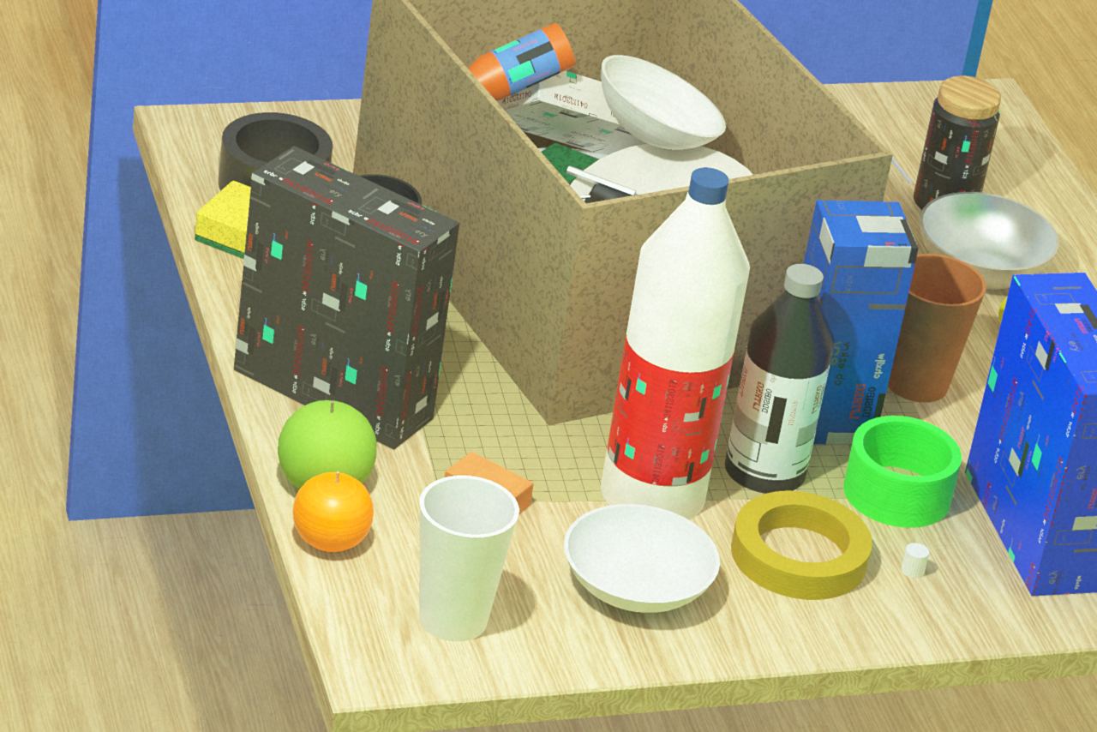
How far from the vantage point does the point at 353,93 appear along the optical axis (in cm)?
358.8

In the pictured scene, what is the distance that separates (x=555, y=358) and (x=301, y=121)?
0.432 metres

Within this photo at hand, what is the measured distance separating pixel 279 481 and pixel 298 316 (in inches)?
5.64

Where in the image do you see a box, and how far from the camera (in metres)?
[1043,433], 2.887 metres

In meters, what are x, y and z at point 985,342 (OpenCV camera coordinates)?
(0.393, -0.021, 3.222)

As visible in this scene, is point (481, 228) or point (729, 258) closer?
point (729, 258)

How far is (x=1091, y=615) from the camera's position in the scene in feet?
9.562

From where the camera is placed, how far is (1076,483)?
2.861 meters

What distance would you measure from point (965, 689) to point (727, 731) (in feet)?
0.916

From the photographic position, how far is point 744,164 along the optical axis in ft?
10.673

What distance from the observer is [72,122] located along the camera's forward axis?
14.634 ft

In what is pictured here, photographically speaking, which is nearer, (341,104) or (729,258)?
(729,258)

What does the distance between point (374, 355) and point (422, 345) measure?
40 millimetres

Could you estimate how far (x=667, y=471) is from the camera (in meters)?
2.907

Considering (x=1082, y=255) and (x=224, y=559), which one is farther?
(x=224, y=559)

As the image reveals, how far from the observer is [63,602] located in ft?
12.147

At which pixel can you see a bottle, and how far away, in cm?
[678,355], 284.1 cm

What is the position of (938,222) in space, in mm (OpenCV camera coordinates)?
(363, -134, 3329)

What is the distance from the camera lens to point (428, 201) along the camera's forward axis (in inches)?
124.74
